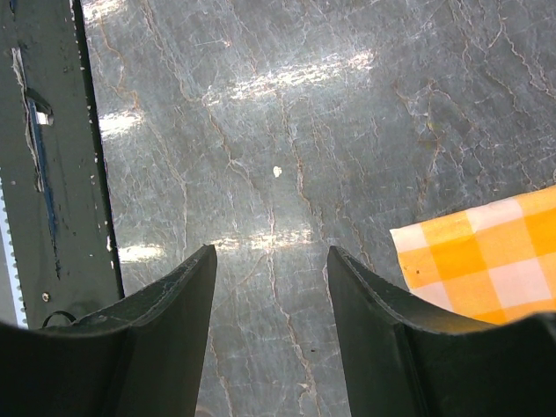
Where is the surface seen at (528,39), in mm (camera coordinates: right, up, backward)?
(139, 94, -190)

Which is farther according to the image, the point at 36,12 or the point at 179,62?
the point at 36,12

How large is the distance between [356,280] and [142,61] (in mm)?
247

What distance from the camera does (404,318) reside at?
7.6 centimetres

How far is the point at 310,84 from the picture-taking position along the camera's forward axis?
0.23m

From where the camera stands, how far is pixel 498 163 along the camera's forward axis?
7.88 inches

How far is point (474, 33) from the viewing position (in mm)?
197

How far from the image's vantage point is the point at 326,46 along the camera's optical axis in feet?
0.73

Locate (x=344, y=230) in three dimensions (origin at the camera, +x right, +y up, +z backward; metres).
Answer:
(0.044, -0.015, -0.231)

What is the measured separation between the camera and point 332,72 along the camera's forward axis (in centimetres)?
22.3

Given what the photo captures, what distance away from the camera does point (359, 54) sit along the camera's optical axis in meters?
0.22

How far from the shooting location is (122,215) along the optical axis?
11.21 inches

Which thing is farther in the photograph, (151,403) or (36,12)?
(36,12)

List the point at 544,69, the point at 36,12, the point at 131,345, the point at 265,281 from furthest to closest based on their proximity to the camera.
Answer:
the point at 36,12 > the point at 265,281 > the point at 544,69 > the point at 131,345

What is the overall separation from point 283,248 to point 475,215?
4.82 inches

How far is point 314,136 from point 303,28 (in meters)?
0.07

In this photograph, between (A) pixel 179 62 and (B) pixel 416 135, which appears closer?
(B) pixel 416 135

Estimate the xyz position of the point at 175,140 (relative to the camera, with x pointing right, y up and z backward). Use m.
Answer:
(-0.078, 0.052, -0.263)

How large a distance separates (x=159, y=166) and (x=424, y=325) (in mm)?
242

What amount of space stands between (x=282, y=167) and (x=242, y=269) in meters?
0.08

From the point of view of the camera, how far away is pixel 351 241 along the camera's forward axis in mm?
230

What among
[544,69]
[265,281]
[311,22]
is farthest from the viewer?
[265,281]
